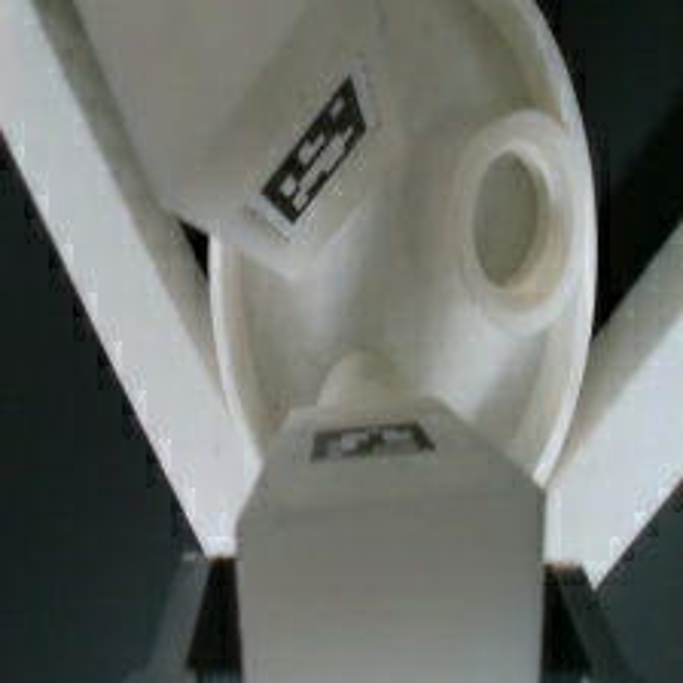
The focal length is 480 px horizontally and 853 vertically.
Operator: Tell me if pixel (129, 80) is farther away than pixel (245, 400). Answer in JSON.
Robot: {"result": false}
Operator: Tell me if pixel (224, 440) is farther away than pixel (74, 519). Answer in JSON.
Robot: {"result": false}
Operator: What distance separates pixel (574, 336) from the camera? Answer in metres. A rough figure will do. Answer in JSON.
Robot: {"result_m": 0.12}
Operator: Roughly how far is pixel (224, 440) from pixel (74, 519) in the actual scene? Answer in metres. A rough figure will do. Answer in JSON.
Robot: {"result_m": 0.08}
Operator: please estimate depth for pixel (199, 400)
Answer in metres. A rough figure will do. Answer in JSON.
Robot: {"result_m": 0.13}
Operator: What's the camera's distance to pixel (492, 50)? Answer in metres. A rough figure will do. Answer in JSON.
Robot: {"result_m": 0.14}
